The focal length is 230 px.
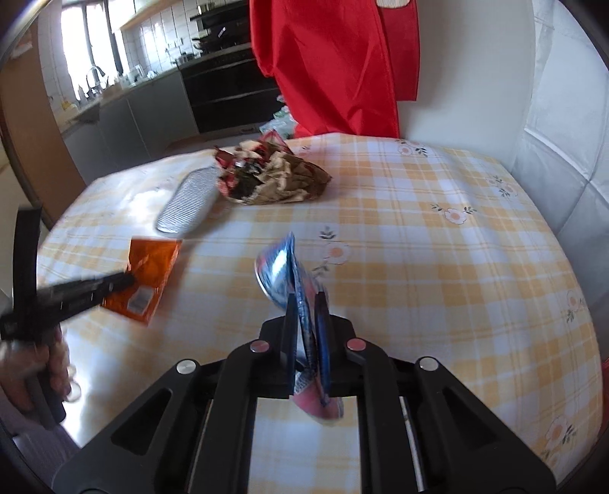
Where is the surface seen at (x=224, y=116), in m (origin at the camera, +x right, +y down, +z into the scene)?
(-0.694, -1.095, 1.715)

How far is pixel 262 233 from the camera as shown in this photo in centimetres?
27.1

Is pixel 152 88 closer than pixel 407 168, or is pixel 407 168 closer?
pixel 407 168

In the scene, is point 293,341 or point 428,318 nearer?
point 293,341

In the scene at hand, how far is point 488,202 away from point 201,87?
2.077 meters

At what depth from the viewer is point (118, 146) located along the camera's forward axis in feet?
3.963

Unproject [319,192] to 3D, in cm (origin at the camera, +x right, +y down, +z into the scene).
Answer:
(1.9, -6.5, 29.6)

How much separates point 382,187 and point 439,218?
3.56 inches

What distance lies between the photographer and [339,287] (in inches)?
8.43

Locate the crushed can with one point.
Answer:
(289,274)

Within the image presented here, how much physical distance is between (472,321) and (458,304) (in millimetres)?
23

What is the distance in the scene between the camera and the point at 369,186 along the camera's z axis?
0.311 meters

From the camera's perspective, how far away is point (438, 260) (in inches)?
8.59

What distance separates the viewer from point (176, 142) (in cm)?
185.5

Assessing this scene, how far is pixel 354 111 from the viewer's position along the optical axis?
37.5 cm

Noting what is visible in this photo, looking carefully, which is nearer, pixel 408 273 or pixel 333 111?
pixel 408 273

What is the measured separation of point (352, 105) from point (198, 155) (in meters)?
0.346

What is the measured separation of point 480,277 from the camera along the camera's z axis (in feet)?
0.642
